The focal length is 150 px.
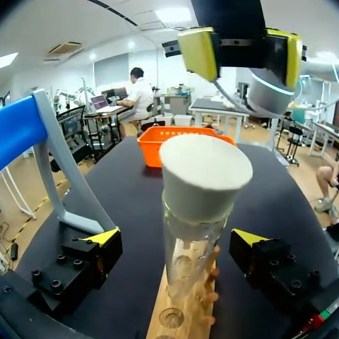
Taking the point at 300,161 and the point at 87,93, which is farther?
the point at 87,93

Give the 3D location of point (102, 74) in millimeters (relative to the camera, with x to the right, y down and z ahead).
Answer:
(-2626, -3742, 4585)

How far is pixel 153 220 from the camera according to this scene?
0.288 meters

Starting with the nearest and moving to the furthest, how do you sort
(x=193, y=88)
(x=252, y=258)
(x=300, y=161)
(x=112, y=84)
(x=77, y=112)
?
(x=252, y=258), (x=77, y=112), (x=300, y=161), (x=193, y=88), (x=112, y=84)

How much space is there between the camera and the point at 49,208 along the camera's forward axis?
1.307m

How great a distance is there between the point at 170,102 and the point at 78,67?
410.0 centimetres

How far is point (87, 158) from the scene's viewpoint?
2.272 m

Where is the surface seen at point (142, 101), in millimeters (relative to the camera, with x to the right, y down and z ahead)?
(-432, -1077, 2169)

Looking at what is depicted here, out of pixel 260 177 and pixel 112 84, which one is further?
pixel 112 84

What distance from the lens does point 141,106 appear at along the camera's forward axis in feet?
7.256

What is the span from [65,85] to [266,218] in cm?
587.7

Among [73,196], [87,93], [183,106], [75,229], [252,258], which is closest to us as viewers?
[252,258]

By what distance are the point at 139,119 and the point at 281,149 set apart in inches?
109.87

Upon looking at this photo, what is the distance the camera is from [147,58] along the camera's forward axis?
4141 mm

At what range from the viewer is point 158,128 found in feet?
1.710

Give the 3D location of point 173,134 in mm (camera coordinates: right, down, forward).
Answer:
(13, -127, 523)

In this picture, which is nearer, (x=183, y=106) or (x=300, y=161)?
(x=300, y=161)

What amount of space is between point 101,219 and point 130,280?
0.111 meters

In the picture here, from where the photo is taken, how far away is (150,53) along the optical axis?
400.9 centimetres

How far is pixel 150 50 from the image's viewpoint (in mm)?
3954

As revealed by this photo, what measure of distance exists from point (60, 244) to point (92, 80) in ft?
21.943

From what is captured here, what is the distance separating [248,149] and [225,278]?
53.1 centimetres

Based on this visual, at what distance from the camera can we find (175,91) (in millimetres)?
3587
